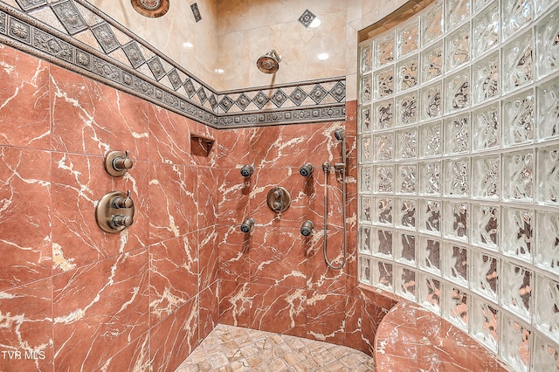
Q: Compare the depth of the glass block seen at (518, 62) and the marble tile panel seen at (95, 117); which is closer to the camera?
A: The glass block
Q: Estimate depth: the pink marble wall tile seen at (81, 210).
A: About 1046 mm
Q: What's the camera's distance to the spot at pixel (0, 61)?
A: About 834 mm
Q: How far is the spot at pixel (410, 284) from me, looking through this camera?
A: About 1393 mm
